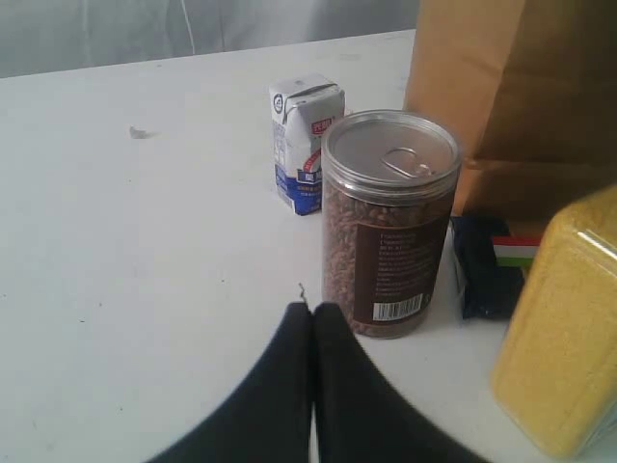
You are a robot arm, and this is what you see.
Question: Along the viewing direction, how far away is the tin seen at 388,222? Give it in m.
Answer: 0.239

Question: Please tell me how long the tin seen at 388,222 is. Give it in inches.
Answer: 5.5

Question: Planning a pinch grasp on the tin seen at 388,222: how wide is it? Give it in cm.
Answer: 6.8

